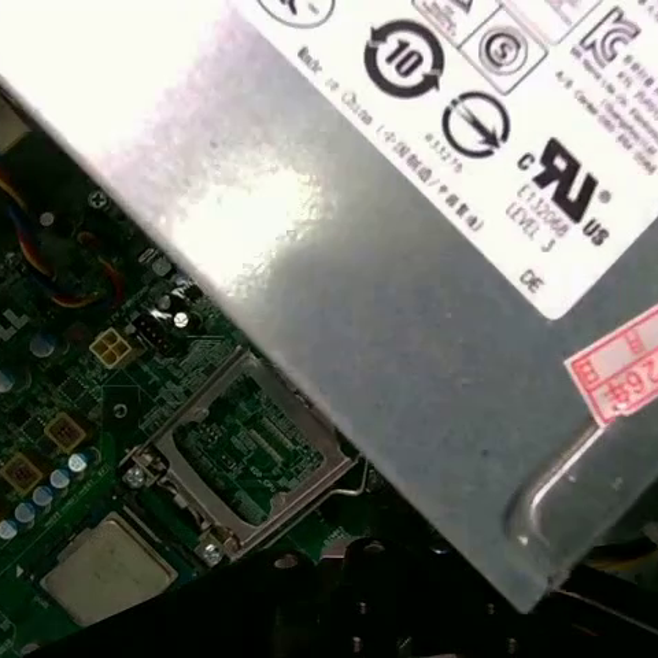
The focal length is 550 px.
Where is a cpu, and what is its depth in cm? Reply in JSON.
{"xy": [107, 566], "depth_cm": 17.2}
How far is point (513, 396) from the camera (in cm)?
4.6
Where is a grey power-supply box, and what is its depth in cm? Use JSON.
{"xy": [458, 273], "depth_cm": 4.6}
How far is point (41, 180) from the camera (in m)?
0.171
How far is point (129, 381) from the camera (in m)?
0.180
